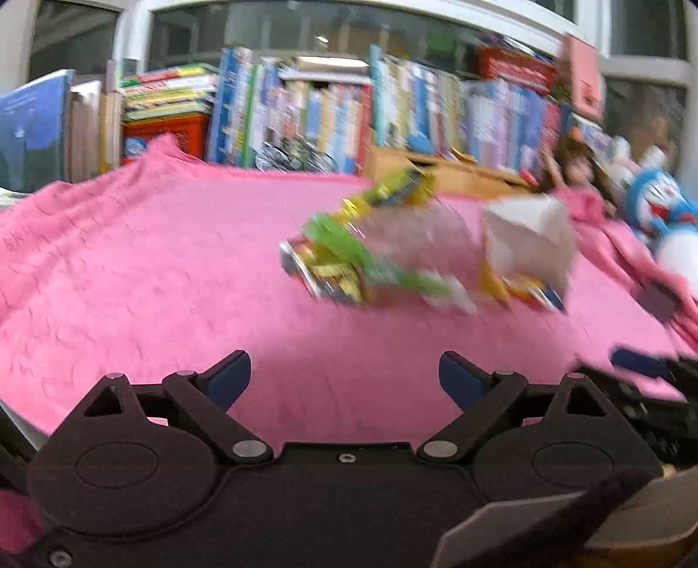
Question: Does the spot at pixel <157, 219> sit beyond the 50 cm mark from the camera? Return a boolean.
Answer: False

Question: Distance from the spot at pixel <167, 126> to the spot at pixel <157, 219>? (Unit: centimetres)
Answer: 33.6 cm

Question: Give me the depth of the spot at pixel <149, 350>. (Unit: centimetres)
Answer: 20.1 cm

